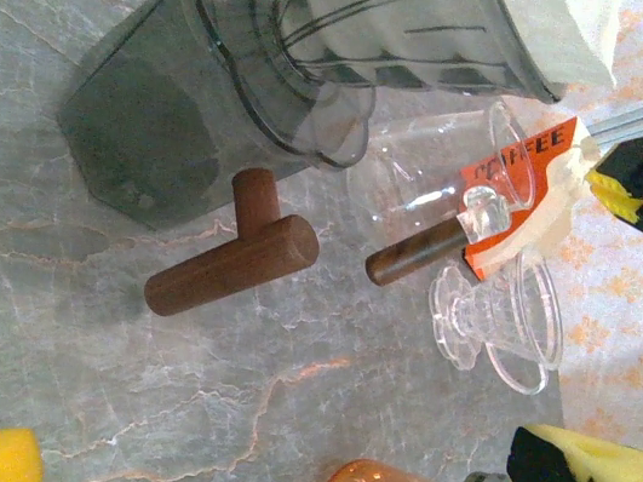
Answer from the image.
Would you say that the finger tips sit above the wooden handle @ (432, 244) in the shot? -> no
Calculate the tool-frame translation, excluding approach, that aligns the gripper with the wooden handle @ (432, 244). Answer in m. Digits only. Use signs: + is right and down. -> (0.099, 0.039)
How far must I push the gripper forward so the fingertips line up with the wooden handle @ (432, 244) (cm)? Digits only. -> 20.5
